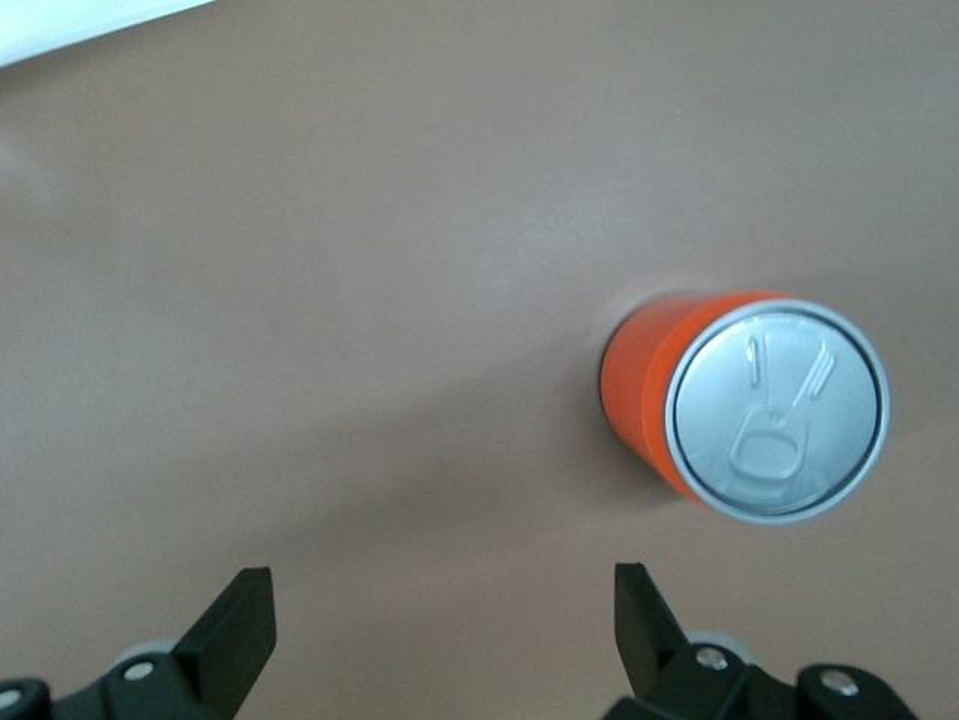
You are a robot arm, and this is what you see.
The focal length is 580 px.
**Question:** In the approach direction, what's the distance between the fingertips and the orange can at (748, 407)?
**Answer:** The gripper's remaining advance to be level with the orange can at (748, 407) is 0.256 m.

**Question:** From the jaws, how far left or right is the orange can at (748, 407)?
**Answer:** Taken left-right from the claw, the orange can at (748, 407) is located 0.206 m to the right.

